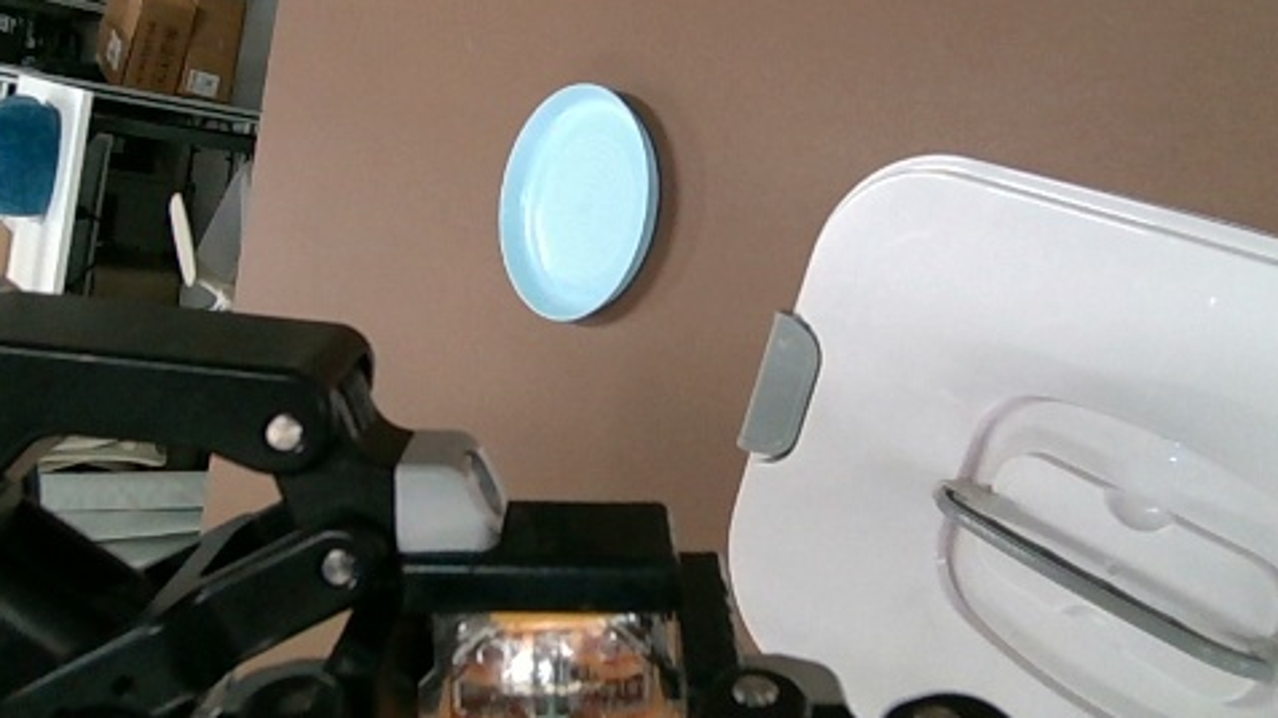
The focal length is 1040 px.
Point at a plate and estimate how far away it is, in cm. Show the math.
Location: (577, 204)
Edges: (578, 84), (578, 317)
Span in the image = 317 - 84 = 233 px
Actual span: about 18.3 cm
Depth = focal length * actual span / span in the image = 1040 * 18.3 / 233 = 81.7 cm
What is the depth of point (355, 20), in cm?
117.4
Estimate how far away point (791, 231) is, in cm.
66.7
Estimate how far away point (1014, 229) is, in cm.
39.1
